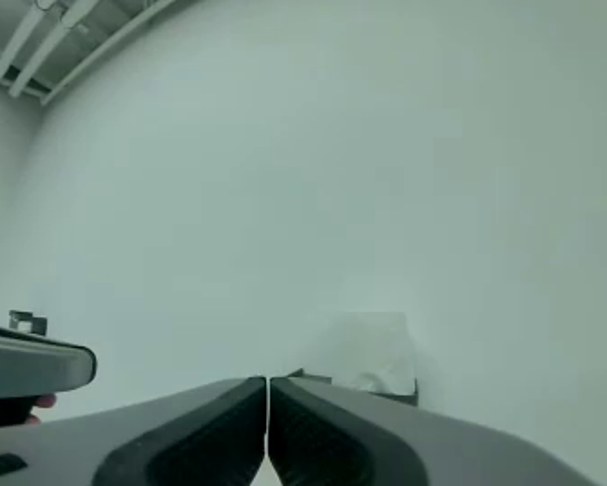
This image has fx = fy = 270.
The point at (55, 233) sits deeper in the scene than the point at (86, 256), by 12.5 cm.
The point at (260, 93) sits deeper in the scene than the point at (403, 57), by 10.4 cm.
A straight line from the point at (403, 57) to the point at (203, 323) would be 70.8 cm long.
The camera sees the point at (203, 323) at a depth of 50.8 cm.
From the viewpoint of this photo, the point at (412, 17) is 55.3 cm away.
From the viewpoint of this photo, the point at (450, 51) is 49.8 cm away.
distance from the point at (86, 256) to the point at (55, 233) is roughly 33.5 cm
